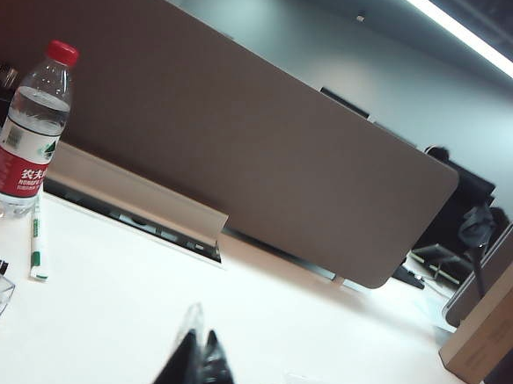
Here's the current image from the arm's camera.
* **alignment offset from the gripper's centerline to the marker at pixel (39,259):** 22 centimetres left, 22 centimetres down
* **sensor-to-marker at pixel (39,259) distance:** 46 centimetres
